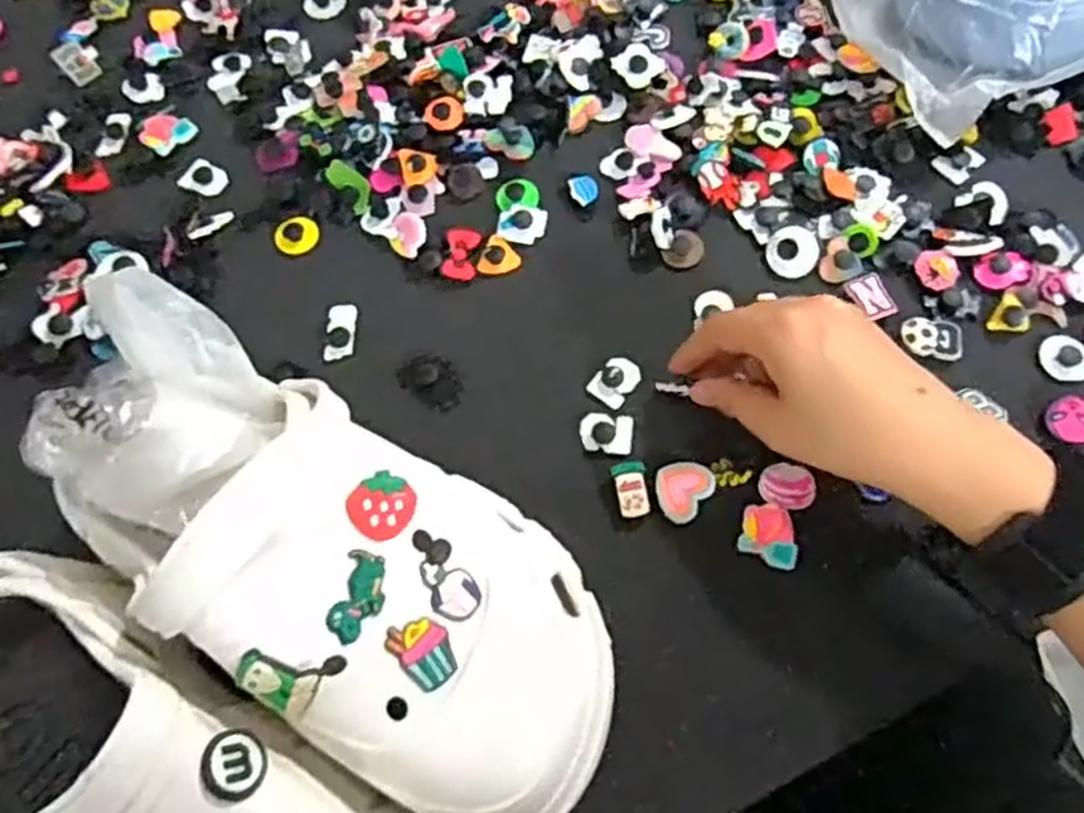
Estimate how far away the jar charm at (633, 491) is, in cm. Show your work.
Endpoints: (625, 461), (637, 520)
Real size ≈ 2.9 cm
Size in the image = √((637 - 625)² + (520 - 461)²) = 60 px
Focal length ≈ 830 px
Distance = focal length · real size / size in the image = 830 · 2.9 / 60 = 40.1 cm
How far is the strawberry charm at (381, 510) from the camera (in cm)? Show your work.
Endpoints: (357, 531), (407, 481)
Real size ≈ 2.7 cm
Size in the image = √((407 - 357)² + (531 - 481)²) = 71 px
Distance = focal length · real size / size in the image = 830 · 2.7 / 71 = 31.6 cm
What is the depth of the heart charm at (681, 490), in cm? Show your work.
Endpoints: (684, 461), (684, 525)
Real size ≈ 3.1 cm
Size in the image = 525 - 461 = 64 px
Distance = focal length · real size / size in the image = 830 · 3.1 / 64 = 40.2 cm
